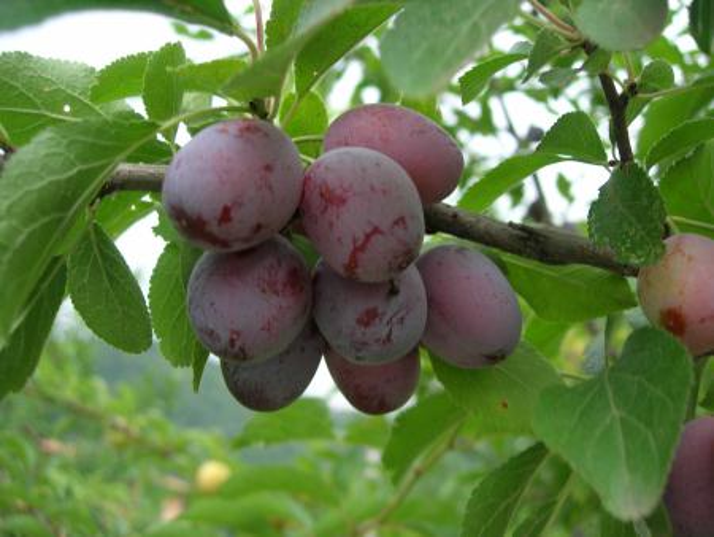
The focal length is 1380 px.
For my lab report, what is the width of the cluster of plum at (351, 267) (m)? Just the number. 0.103
What would you say the width of the green leaf at (622, 423) is (m)? Just the number. 0.041
Width across the plum with red blotch at (234, 185), please. Report lengths in m. Just the number. 0.036
